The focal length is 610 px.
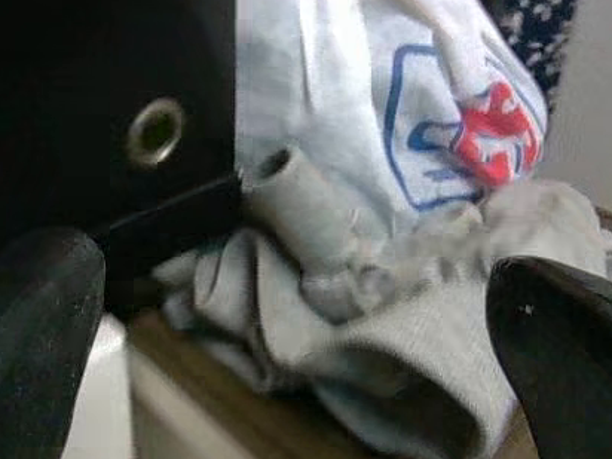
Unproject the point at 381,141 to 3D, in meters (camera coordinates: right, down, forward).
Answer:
(0.038, -0.045, 0.317)

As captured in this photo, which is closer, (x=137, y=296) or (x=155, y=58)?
(x=155, y=58)

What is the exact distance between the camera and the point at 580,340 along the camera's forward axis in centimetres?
7.9

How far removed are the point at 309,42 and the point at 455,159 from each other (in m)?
0.107

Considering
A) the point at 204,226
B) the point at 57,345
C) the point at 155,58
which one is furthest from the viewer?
the point at 204,226

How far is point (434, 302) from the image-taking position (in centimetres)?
22.1

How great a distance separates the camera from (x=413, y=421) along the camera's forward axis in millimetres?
211

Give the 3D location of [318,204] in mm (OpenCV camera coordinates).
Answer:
(5, -10, 251)

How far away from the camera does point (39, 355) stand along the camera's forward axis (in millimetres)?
69

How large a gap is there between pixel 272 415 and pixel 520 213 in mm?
176

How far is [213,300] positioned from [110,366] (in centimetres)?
4.9

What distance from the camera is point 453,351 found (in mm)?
203

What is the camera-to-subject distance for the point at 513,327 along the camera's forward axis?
0.096m

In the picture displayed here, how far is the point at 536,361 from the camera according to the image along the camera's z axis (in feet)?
0.293

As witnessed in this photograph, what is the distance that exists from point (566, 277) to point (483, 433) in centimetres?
13.0

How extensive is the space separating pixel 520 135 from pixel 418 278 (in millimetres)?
184

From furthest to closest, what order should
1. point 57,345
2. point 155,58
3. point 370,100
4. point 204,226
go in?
point 370,100, point 204,226, point 155,58, point 57,345

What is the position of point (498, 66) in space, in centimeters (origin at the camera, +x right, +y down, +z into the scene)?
(11.9, -10.2, 38.8)

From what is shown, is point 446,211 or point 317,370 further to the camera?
point 446,211

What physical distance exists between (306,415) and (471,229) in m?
0.131

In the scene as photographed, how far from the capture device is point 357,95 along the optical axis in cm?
31.1

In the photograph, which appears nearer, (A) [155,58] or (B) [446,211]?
(A) [155,58]

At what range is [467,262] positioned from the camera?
0.818 feet
